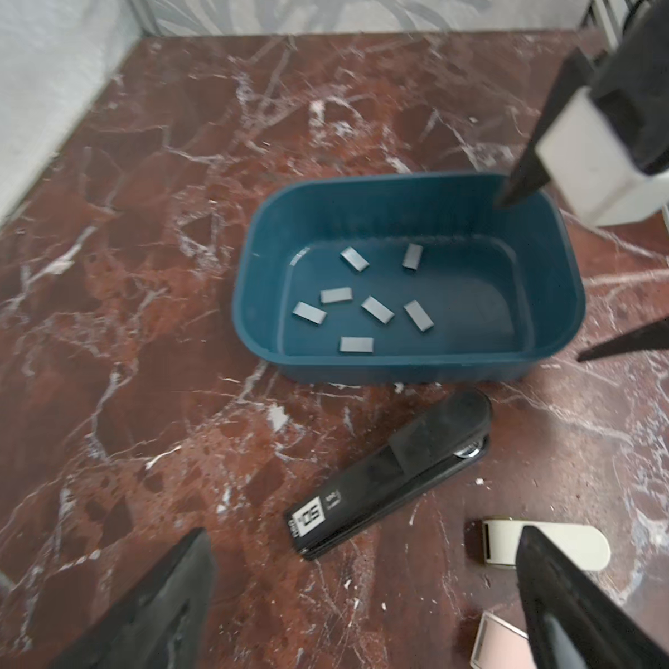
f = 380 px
Right now, the blue tub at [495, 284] is 28.5 cm from the gripper tips.
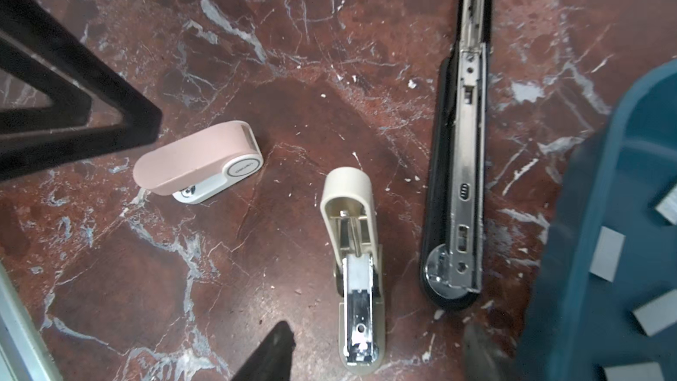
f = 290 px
Right now, the small pink stapler is 13.9 cm from the gripper tips.
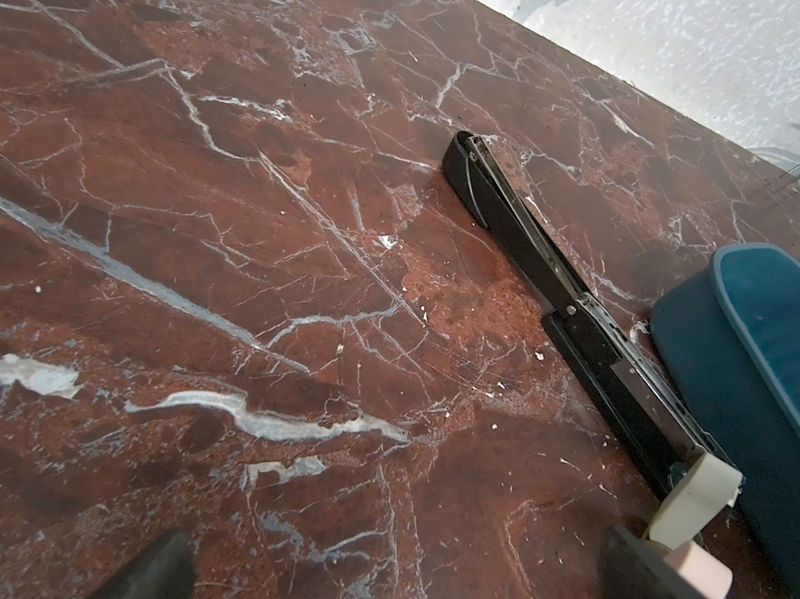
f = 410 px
Right now, the blue tub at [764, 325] is 43.7 cm from the gripper tips.
